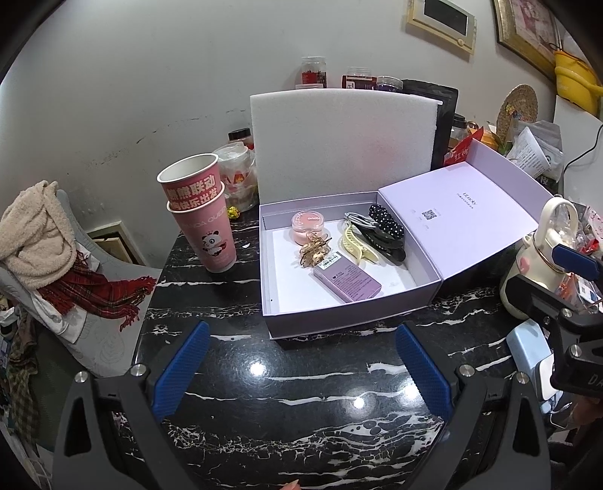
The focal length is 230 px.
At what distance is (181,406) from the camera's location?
21.0 cm

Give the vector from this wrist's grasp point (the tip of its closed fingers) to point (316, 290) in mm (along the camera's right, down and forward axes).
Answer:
(23, 16, 193)

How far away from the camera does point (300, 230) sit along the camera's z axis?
0.38m

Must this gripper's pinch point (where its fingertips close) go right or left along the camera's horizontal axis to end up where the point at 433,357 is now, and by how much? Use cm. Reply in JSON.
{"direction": "right", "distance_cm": 5.3}

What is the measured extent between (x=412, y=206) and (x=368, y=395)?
28.8 centimetres

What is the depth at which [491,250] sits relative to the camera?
0.24 metres

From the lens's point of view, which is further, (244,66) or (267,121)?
(244,66)

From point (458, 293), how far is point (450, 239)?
0.09m

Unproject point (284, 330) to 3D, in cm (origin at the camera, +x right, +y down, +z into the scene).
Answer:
(-1.9, 9.0, 26.6)

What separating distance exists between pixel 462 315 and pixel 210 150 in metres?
0.70

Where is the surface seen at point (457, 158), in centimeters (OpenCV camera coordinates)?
(32.0, -19.6, 36.2)

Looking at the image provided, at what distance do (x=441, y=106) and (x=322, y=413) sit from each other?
1.711 ft

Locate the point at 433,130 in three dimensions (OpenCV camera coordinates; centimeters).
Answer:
(24.9, -23.2, 33.4)

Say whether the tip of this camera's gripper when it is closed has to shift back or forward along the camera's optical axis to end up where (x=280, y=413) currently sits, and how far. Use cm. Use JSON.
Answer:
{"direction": "forward", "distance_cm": 7.9}

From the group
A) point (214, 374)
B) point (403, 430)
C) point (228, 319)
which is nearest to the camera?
point (403, 430)

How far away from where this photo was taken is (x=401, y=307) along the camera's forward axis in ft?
0.90

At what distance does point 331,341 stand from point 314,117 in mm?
356

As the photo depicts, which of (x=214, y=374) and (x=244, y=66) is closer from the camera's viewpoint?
(x=214, y=374)

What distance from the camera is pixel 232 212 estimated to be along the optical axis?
0.45 m

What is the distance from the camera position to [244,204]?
18.73 inches

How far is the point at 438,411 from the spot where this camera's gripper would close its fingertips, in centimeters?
9.0

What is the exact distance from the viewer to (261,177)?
16.84 inches

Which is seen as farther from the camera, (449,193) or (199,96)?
(199,96)

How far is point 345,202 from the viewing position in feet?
1.35

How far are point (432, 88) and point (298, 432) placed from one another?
0.59m

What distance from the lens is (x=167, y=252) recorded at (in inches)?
32.87

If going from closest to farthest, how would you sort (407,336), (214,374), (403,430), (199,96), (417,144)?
(407,336) → (403,430) → (214,374) → (417,144) → (199,96)
